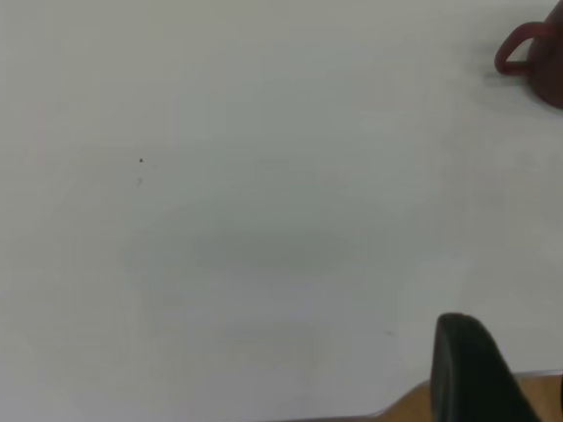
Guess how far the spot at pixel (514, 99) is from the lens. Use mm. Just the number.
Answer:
571
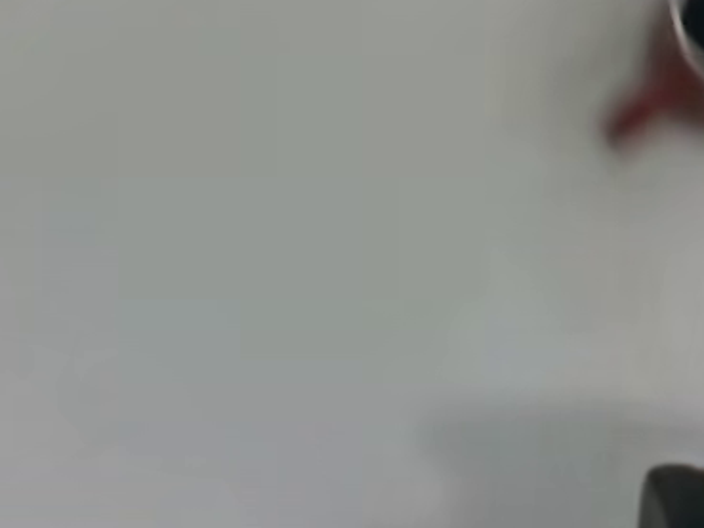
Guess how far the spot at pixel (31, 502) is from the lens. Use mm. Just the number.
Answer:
615
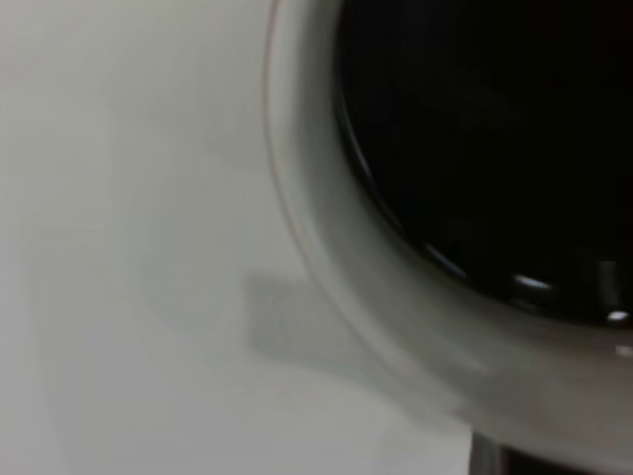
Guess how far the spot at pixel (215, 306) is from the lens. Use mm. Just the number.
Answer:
208
